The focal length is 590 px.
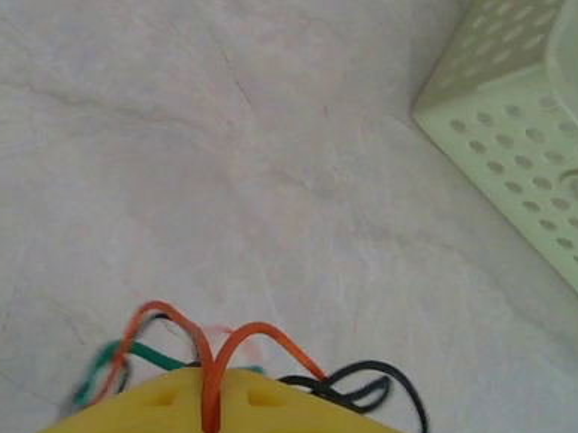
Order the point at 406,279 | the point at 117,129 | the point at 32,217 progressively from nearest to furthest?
the point at 32,217 < the point at 117,129 < the point at 406,279

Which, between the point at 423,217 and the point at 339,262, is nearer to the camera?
the point at 339,262

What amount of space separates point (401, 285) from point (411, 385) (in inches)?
1.79

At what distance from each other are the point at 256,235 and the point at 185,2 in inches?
4.09

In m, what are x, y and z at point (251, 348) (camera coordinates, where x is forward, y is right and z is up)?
(0.242, -0.016, -0.053)

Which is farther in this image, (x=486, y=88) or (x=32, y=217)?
(x=486, y=88)

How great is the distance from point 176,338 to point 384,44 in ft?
0.589

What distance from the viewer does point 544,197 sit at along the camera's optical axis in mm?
298

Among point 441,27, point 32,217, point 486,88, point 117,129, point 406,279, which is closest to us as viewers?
point 32,217

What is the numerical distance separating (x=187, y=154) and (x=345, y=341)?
0.355ft

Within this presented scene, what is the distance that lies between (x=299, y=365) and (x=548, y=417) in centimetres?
15.8

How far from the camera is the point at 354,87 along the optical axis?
0.288 meters

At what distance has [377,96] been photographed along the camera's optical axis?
0.295m

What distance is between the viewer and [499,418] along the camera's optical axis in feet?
1.027

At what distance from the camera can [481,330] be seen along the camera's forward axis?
314 millimetres

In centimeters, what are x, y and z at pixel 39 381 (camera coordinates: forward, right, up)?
(19.6, -8.6, -5.7)

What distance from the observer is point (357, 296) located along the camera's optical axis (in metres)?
0.274

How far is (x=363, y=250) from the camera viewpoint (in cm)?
27.9

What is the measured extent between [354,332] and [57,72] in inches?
6.61

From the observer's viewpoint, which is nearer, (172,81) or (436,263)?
(172,81)

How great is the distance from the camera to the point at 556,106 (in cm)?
24.2

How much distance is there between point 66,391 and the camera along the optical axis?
200 millimetres

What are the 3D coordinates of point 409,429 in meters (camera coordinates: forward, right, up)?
(0.282, 0.054, -0.096)
